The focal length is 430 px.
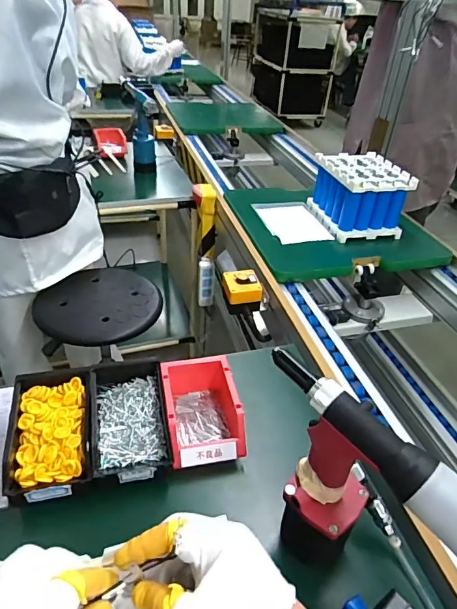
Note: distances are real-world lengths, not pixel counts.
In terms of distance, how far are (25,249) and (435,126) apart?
1.319 meters

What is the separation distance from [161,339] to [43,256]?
0.767 metres

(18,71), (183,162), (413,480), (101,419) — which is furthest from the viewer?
(183,162)

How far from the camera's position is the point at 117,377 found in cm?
67.1

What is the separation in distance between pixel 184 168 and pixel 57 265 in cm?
83.4

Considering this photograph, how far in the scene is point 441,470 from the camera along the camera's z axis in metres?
0.366

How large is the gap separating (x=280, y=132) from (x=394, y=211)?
1.019 metres

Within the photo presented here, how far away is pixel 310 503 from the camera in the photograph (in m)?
0.475

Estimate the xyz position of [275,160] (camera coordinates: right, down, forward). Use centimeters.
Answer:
(21.3, -65.0, 192.1)

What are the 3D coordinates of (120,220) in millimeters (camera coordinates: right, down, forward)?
(-600, -463, 2356)

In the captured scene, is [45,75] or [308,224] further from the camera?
[308,224]

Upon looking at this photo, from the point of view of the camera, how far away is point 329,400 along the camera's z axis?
413mm

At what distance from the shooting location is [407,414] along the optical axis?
1.207m

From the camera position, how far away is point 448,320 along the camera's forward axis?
3.494ft

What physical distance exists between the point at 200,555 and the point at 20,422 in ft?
1.246

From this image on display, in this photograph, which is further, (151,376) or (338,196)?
(338,196)

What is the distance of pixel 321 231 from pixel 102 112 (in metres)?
1.799

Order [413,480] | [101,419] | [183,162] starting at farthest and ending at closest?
1. [183,162]
2. [101,419]
3. [413,480]

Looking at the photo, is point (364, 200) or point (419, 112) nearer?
point (364, 200)

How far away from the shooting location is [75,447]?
567 millimetres

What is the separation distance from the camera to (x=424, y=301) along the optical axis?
1.126 m

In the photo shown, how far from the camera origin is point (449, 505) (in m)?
0.354

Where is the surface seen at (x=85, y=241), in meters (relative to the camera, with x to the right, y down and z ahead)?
(-0.379, -0.167, 1.131)
